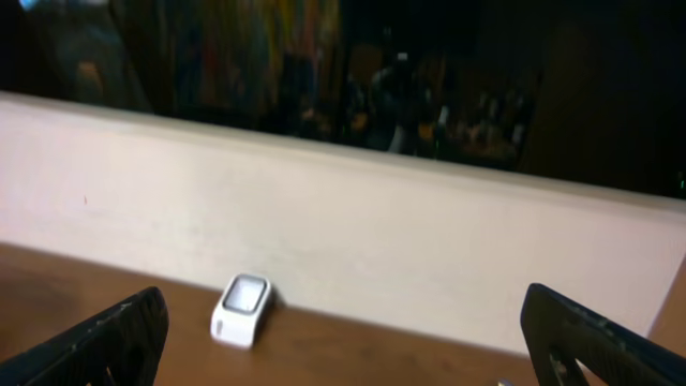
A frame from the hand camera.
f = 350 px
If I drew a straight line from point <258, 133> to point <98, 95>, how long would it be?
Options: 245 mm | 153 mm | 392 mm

392 mm

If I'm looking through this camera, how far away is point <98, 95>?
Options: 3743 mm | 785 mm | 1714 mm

785 mm

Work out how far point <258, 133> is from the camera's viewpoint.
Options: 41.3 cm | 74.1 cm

74.1 cm

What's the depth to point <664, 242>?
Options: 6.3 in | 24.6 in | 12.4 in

24.6 in

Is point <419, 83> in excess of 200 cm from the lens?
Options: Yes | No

No

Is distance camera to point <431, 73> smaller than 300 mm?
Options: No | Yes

No

